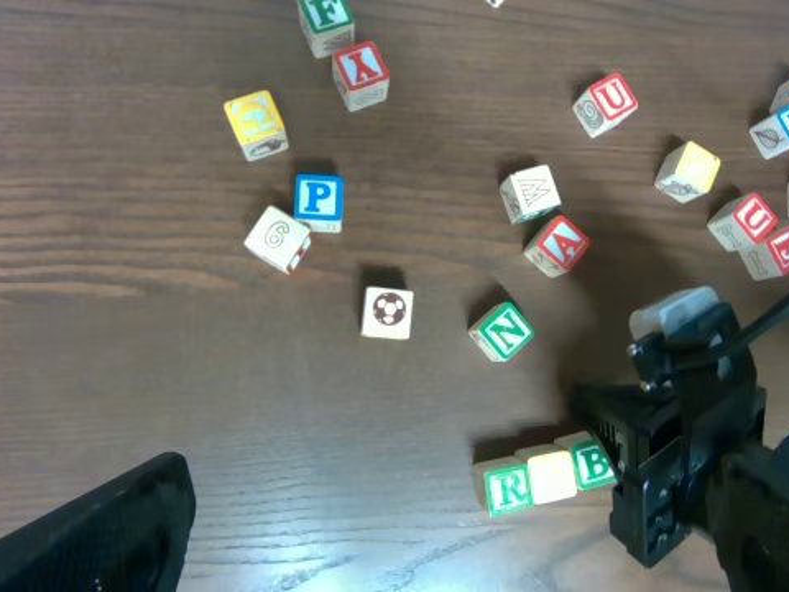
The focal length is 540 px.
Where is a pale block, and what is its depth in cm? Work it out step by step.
Location: (549, 462)
Edge pixels: (540, 445), (555, 501)
Span in pixels = √((555 - 540)² + (501 - 445)²) = 58 px
Physical span ≈ 3.6 cm
Distance = focal length · physical span / span in pixels = 540 · 3.6 / 58 = 33.5 cm
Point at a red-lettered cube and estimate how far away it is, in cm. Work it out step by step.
Location: (558, 247)
Edge pixels: (540, 267), (576, 227)
Span in pixels = √((576 - 540)² + (267 - 227)²) = 54 px
Physical span ≈ 3.7 cm
Distance = focal length · physical span / span in pixels = 540 · 3.7 / 54 = 37.0 cm
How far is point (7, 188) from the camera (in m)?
0.335
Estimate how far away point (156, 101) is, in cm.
35.9
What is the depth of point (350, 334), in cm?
36.4
